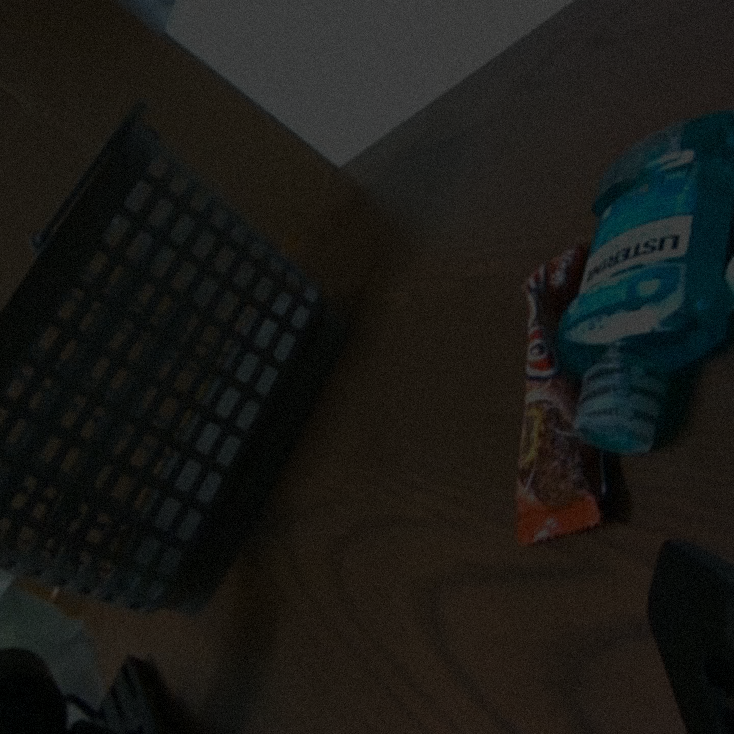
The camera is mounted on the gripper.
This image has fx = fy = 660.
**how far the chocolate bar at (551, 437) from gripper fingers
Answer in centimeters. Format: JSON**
{"result_cm": 23.2}

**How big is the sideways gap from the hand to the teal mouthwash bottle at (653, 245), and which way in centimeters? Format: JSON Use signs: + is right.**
{"right_cm": 15.3}

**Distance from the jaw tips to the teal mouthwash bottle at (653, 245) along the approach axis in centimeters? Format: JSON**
{"result_cm": 21.3}

